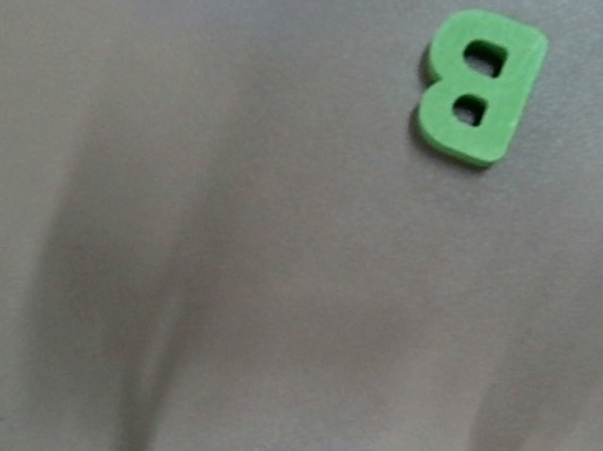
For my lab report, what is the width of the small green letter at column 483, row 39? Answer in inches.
0.9 in
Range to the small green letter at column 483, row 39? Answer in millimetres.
143 mm
